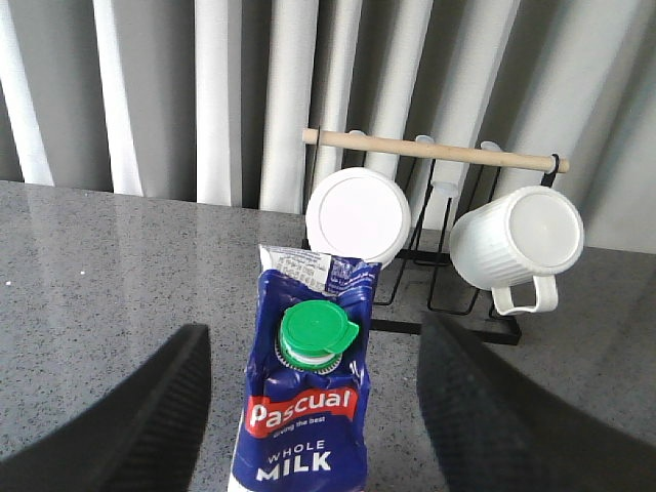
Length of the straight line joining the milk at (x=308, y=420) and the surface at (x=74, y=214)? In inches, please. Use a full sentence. Between the milk at (x=308, y=420) and the surface at (x=74, y=214), the distance is 19.3 in.
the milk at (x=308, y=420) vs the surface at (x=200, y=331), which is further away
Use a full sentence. As for the milk at (x=308, y=420) and the surface at (x=200, y=331), the farther away is the milk at (x=308, y=420).
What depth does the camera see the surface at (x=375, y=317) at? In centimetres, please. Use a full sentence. Looking through the camera, the surface at (x=375, y=317) is about 50.8 cm away.
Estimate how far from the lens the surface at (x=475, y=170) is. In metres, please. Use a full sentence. The surface at (x=475, y=170) sits 0.653 m from the camera.
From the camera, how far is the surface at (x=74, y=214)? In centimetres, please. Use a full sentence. Measured from the camera, the surface at (x=74, y=214) is 60.3 cm away.
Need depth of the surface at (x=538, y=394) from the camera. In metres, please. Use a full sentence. Measured from the camera, the surface at (x=538, y=394) is 0.081 m away.
